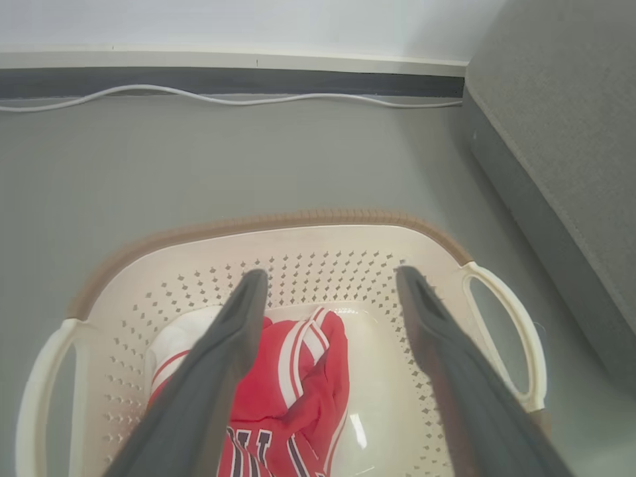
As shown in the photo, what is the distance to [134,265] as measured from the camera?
0.230 metres

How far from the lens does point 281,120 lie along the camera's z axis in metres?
0.554

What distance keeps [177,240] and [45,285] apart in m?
0.231

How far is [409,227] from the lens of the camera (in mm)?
279

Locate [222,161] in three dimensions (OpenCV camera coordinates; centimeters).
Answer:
(-13.6, -11.1, 48.5)

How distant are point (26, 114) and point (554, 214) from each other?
72.8cm

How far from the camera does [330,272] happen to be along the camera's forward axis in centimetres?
32.9

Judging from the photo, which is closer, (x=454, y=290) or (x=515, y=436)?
(x=515, y=436)

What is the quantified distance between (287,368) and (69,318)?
0.581ft

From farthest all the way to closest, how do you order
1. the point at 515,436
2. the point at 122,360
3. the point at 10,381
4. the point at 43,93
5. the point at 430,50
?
the point at 430,50
the point at 43,93
the point at 10,381
the point at 122,360
the point at 515,436

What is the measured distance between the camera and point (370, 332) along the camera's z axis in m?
0.370

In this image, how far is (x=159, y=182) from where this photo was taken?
44.9 cm

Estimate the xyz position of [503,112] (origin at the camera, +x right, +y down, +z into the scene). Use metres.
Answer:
(0.252, -0.172, 0.423)

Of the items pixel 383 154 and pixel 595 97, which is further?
pixel 383 154

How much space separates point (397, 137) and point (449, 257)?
37.1 cm

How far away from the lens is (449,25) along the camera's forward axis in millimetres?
550

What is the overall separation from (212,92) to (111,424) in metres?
0.501

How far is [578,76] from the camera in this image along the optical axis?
0.323 metres

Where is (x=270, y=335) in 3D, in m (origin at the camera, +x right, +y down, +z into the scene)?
(-0.046, 0.098, 0.325)

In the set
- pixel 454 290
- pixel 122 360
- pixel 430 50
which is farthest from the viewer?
pixel 430 50

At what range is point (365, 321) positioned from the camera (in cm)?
37.5

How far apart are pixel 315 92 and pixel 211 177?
265 millimetres
